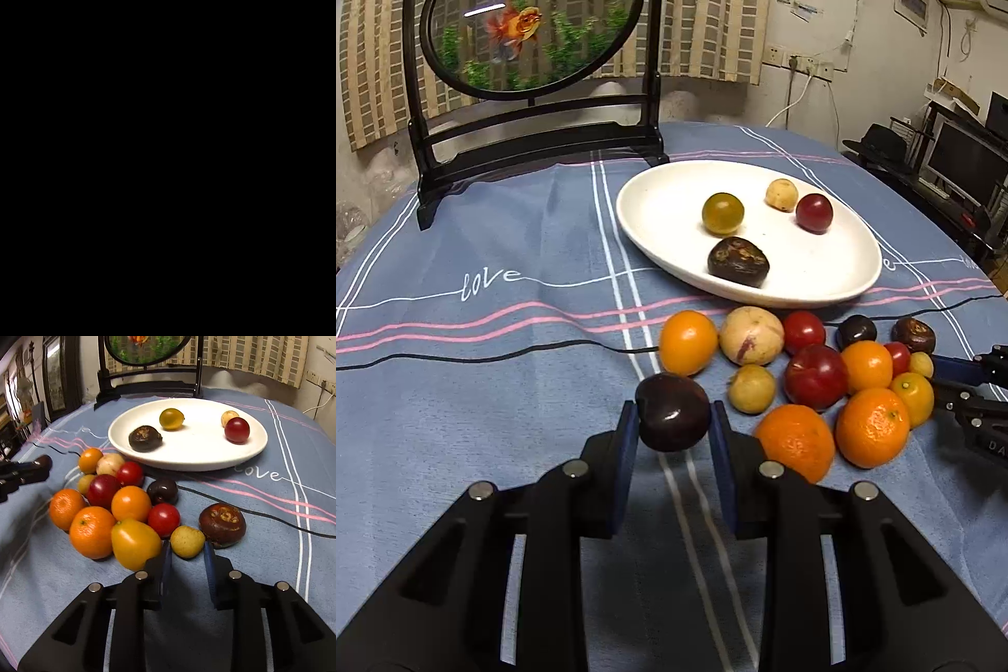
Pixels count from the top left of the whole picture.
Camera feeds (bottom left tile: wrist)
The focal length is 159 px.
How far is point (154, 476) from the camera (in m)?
0.182
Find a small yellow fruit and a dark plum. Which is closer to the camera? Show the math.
Small yellow fruit: at (187, 541), depth ≈ 11.3 cm
Dark plum: at (162, 490), depth ≈ 14.8 cm
Compare the depths: 11.3 < 14.8
Answer: small yellow fruit
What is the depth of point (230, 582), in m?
0.072
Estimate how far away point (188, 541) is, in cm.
11.3
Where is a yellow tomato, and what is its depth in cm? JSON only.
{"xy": [133, 542], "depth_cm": 9.9}
